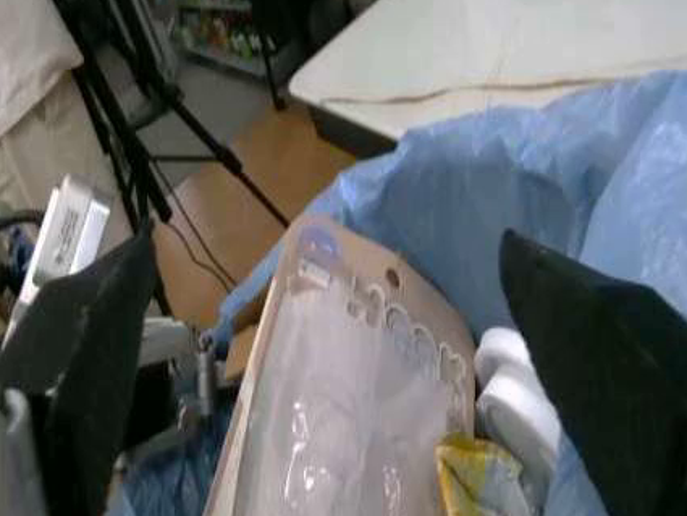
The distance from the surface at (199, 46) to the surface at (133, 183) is 2.63 m.
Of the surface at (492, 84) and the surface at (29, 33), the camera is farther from the surface at (29, 33).
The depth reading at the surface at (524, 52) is 0.38 m.
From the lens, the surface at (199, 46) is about 3.56 m away.
